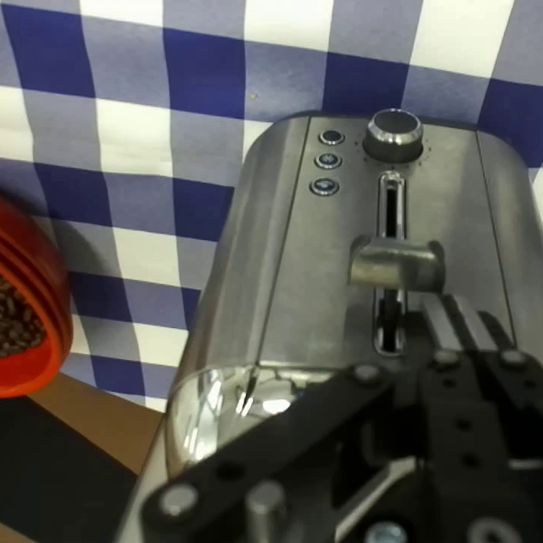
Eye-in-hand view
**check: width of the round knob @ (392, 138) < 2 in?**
Yep

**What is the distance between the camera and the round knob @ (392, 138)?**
I'd say 0.236 m.

